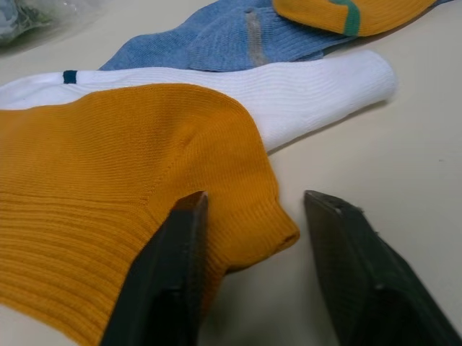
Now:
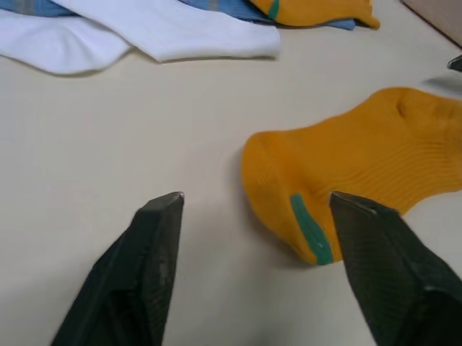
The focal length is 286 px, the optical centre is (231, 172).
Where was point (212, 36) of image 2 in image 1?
[273, 109]
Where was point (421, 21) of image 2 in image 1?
out of view
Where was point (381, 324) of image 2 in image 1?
on the gripper
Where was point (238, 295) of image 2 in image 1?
out of view
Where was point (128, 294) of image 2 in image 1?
on the gripper
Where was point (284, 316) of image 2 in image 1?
out of view
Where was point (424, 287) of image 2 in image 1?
on the gripper
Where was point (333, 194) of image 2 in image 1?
on the gripper
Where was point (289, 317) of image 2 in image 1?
out of view
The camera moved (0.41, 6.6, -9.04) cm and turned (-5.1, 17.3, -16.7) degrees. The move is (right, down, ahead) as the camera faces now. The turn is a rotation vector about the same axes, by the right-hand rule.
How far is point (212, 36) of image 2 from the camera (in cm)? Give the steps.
In image 1: (273, 109)
Lens distortion: small
With the camera's turn undone = (273, 109) rotated by (5.1, -17.3, 16.7) degrees = (208, 85)
Disparity in y = 85 - 36 = 49 px
Pixels from centre = 85 - 172 = -87 px
Depth = (focal length * move down - pixels from centre * move ahead) / disparity = (286 * 6.6 - (-87) * (-9.04)) / 49 = (1887.6 - 786.48) / 49 = 1101.12 / 49 = 22.5 cm
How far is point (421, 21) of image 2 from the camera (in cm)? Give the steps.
In image 1: out of view, so can't triangulate
Depth by eye ≈ 39.8 cm
